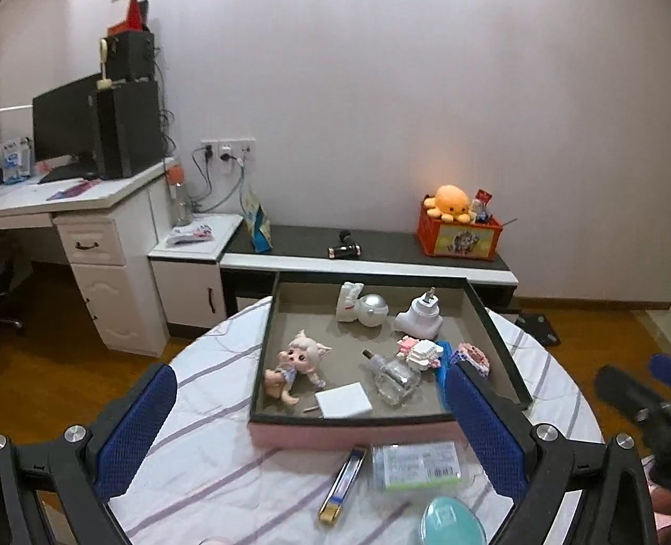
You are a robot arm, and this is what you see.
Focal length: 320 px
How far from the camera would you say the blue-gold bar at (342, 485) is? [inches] 9.3 inches
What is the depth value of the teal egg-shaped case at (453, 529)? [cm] 18.8 centimetres
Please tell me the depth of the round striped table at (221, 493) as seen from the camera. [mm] 226 millimetres
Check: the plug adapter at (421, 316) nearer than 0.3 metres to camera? no
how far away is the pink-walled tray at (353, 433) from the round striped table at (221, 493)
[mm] 131 millimetres
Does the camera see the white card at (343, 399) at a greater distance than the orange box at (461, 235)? no
